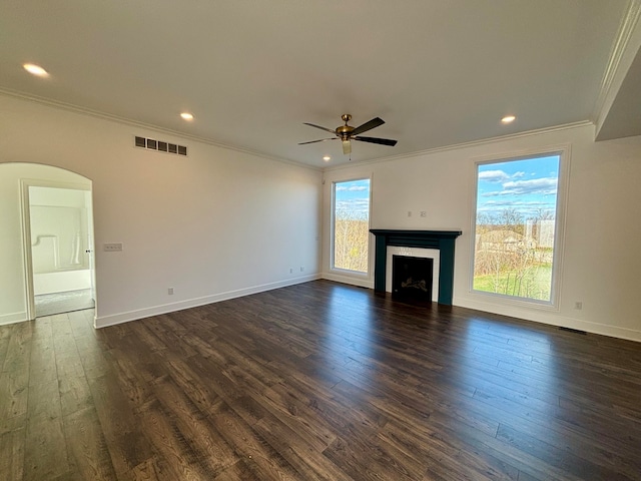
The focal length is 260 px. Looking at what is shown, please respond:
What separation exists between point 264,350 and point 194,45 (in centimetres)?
311

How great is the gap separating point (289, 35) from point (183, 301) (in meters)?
4.22

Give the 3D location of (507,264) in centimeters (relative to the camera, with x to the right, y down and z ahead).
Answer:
(320, 40, 440)

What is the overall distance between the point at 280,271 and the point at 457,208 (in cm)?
394

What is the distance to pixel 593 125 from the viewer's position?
3600 mm

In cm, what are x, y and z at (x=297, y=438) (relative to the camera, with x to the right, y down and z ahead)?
(-16, 138, 179)

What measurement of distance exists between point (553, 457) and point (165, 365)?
3.30 m

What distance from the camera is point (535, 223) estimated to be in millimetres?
4137

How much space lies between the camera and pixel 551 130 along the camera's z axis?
3.88 m

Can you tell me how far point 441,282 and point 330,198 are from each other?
3401 mm

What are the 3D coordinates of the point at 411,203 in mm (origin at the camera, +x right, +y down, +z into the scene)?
(1904, -768, 5398)

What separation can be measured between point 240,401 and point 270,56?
3.01m

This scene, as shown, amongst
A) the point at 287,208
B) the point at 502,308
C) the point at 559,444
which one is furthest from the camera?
the point at 287,208

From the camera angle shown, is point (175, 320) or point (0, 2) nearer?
point (0, 2)

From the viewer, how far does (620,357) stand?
2.96 metres

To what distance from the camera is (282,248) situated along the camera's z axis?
6.09m

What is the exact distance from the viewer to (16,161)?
3045mm

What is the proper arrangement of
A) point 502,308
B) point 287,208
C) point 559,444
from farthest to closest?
point 287,208 → point 502,308 → point 559,444

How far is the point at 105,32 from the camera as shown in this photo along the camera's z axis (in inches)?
80.1

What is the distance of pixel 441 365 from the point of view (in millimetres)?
2744

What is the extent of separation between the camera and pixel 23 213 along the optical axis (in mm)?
3781

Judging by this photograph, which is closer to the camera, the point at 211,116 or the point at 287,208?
the point at 211,116

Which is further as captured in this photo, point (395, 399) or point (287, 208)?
point (287, 208)
